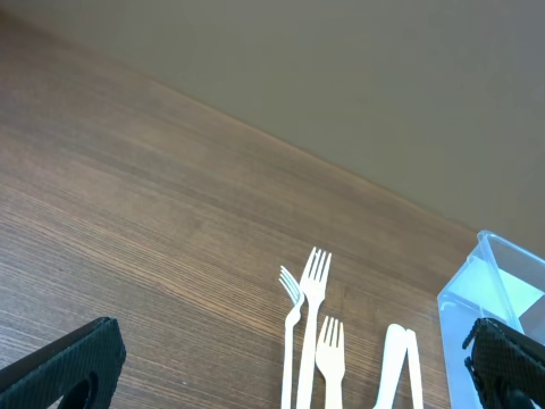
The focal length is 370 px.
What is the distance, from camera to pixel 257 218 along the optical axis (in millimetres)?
420

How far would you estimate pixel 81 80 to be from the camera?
523 mm

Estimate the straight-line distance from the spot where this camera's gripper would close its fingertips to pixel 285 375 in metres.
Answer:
0.200

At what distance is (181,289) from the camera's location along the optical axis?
1.000 feet

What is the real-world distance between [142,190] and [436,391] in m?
0.338

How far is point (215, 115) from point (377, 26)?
10.95 inches

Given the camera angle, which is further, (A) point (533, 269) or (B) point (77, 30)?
(B) point (77, 30)

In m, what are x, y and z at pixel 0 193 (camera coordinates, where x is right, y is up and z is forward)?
(-0.221, 0.009, 0.315)

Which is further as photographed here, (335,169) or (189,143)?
(335,169)

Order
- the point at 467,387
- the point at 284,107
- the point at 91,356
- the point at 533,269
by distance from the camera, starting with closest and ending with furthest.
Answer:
the point at 91,356 < the point at 467,387 < the point at 533,269 < the point at 284,107

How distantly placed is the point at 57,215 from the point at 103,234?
1.61 inches

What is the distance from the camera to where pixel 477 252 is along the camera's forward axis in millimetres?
376

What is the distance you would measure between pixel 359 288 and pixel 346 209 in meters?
0.151

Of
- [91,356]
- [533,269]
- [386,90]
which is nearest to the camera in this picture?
[91,356]

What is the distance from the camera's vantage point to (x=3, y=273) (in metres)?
0.262

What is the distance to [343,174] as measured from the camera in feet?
1.996

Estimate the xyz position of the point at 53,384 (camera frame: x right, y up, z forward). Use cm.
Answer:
(-4.1, -3.4, 7.3)

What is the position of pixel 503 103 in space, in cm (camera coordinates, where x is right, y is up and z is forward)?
(34.3, 14.9, 52.0)

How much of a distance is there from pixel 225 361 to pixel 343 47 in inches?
17.85

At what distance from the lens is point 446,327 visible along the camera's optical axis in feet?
1.241

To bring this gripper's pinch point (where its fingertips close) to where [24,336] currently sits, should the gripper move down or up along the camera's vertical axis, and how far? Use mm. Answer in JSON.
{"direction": "down", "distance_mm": 47}

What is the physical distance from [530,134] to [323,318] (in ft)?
1.486

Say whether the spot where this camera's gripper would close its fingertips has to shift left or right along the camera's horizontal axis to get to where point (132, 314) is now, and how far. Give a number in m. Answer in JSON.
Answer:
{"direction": "left", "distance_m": 0.106}

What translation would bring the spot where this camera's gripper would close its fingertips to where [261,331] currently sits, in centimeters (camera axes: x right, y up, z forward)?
(-1.4, -6.9, 20.5)

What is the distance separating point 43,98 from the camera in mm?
454

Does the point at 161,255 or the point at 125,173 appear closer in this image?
the point at 161,255

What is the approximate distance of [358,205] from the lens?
54.3cm
